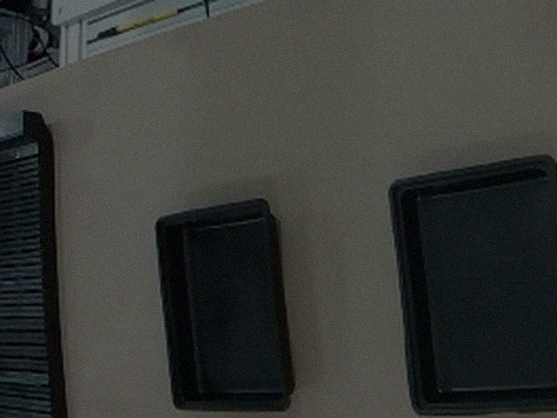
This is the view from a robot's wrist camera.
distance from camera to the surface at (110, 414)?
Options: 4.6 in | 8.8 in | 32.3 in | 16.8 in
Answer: 32.3 in
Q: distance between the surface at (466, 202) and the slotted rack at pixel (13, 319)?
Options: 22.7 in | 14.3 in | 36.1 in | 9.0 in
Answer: 22.7 in
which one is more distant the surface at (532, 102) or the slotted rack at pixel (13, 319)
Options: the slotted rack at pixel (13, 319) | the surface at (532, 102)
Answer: the slotted rack at pixel (13, 319)
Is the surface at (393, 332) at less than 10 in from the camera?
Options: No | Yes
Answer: No
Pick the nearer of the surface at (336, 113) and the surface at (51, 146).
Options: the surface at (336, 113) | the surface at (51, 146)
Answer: the surface at (336, 113)
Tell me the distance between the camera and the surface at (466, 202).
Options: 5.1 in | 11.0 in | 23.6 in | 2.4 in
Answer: 23.6 in
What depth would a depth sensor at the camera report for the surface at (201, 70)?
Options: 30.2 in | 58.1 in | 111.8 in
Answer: 30.2 in
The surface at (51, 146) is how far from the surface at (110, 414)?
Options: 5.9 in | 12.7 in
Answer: 12.7 in
